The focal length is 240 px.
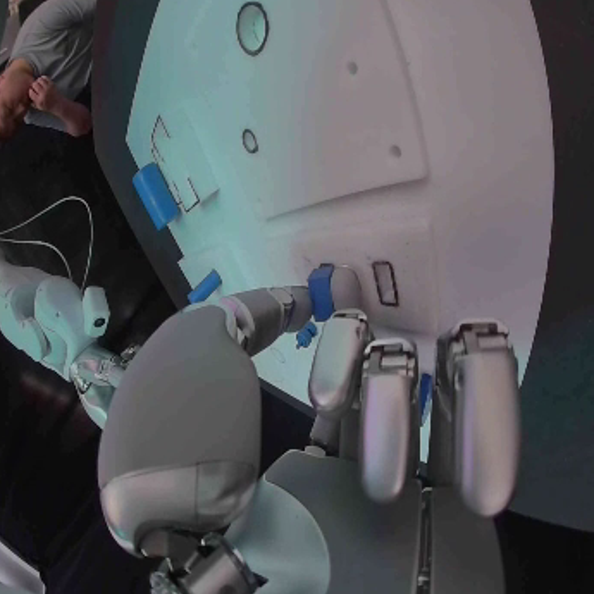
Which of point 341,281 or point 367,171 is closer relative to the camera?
point 367,171

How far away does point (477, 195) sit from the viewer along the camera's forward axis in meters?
0.075

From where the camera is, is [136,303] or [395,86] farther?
[136,303]

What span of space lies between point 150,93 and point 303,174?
19.6 centimetres

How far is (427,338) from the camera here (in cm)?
12.8

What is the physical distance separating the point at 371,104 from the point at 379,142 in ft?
0.042

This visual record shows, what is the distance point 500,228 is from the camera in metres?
0.074

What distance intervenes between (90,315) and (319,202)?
31.7 cm

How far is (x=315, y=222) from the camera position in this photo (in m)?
0.141

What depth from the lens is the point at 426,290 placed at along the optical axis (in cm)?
10.7

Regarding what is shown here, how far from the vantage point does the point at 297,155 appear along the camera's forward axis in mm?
115

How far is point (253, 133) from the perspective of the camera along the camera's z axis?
0.406 feet

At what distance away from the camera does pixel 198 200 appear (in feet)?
0.584

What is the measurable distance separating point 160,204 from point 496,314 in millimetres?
304

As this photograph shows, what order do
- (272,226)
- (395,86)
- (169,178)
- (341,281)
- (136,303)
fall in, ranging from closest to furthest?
1. (395,86)
2. (341,281)
3. (272,226)
4. (169,178)
5. (136,303)

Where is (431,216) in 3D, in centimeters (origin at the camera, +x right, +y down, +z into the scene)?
(6.0, -3.0, 9.3)

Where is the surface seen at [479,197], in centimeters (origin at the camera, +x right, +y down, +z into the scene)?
(7.3, -3.4, 7.5)
